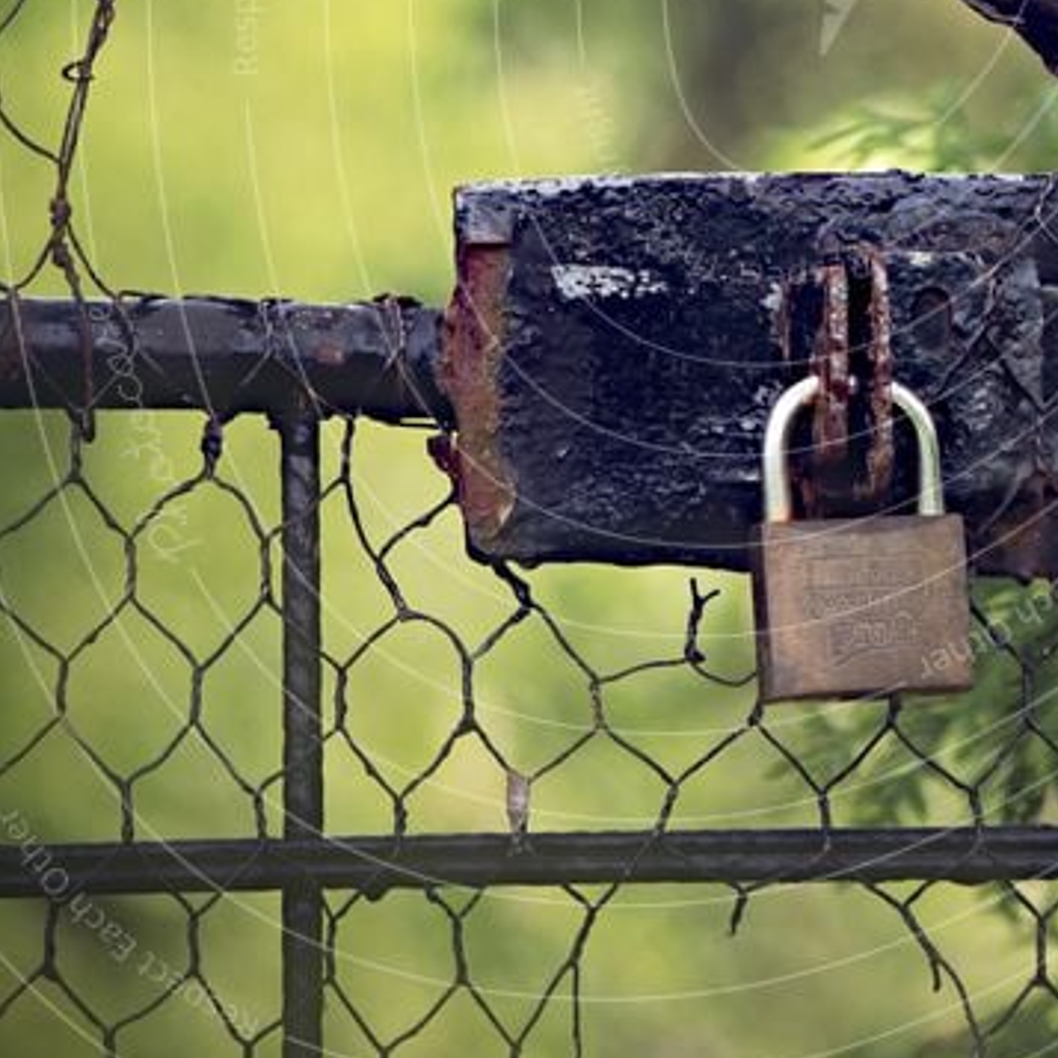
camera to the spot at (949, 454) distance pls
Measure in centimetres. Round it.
74 cm
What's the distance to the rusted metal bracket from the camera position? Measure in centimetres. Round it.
74 cm
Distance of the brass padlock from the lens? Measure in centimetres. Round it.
69 cm
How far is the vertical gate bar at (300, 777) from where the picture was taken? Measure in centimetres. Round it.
77 cm
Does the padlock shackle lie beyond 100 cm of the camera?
no
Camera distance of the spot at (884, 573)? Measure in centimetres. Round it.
69 cm
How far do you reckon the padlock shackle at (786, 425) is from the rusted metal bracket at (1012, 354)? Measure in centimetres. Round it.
5 cm
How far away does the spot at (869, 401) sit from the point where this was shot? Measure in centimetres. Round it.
72 cm
